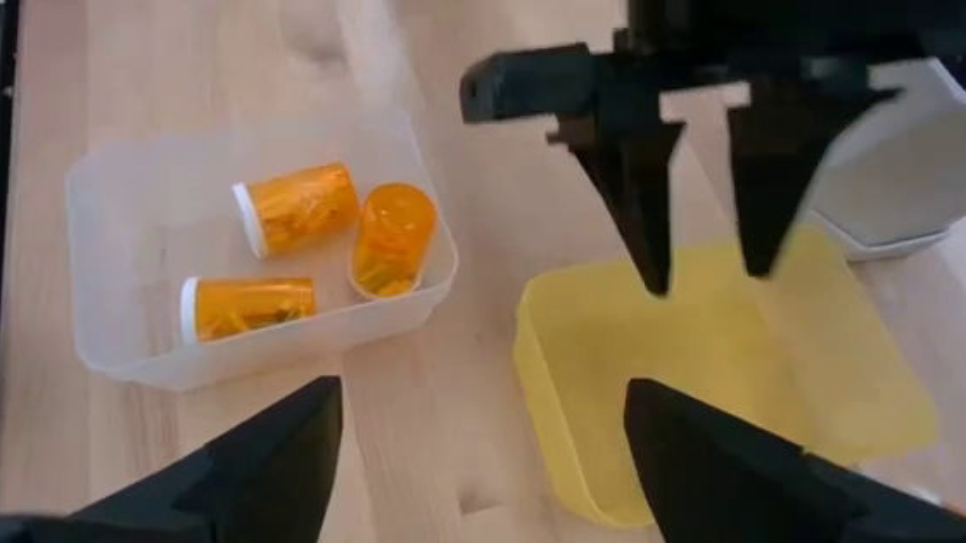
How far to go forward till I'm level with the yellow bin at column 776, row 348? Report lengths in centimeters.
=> 21.9cm forward.
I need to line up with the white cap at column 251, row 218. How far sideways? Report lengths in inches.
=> Around 4.6in left.
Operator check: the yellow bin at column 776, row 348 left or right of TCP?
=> Right for the yellow bin at column 776, row 348.
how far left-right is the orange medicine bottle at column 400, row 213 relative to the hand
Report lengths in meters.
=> 0.029m left, more or less.
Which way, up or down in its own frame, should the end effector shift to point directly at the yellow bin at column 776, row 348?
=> Shift down.
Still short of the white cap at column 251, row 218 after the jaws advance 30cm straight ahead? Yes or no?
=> No.
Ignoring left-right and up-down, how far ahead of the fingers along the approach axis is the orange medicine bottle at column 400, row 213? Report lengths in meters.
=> About 0.202m along the axis.
